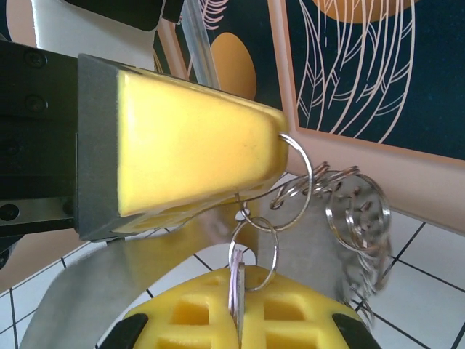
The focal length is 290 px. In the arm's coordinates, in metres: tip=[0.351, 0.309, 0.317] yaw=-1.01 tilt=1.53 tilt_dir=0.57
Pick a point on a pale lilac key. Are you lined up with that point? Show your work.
Pale lilac key: at (234, 280)
Spot straight below the gripper: (238, 283)
Gap right in the picture ~ 0.001 m
Gap up in the picture ~ -0.013 m
Picture right, in the arm's axes = (cos(yaw), sin(yaw)) = (cos(-1.01), sin(-1.01)) = (0.532, -0.847)
Picture up, in the arm's axes = (-sin(yaw), cos(yaw)) = (0.847, 0.532)
Move = gap right * picture right + gap up * picture up = 0.001 * (0.532, -0.847) + (-0.013) * (0.847, 0.532) = (-0.010, -0.008) m
Goal = tip + move = (0.351, 0.309) + (-0.010, -0.008) = (0.341, 0.301) m
Distance to move = sqrt((-0.010)**2 + (-0.008)**2) = 0.013 m
Lined up (within 0.02 m)? 0.013 < 0.02, so yes
